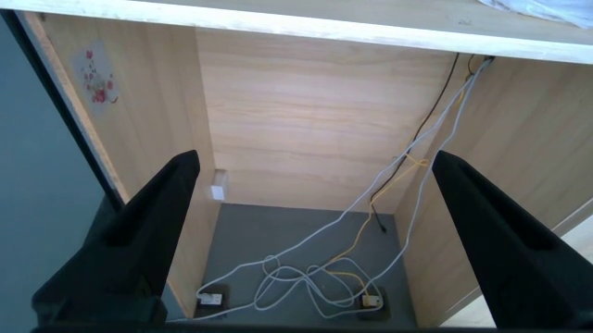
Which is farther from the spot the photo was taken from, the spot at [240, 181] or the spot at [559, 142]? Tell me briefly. The spot at [240, 181], I'd say.
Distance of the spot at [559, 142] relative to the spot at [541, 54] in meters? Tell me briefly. Approximately 0.417 metres.
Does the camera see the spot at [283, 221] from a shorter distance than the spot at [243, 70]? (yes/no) no
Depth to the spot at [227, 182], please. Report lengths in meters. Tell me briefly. Maybe 1.186 metres.
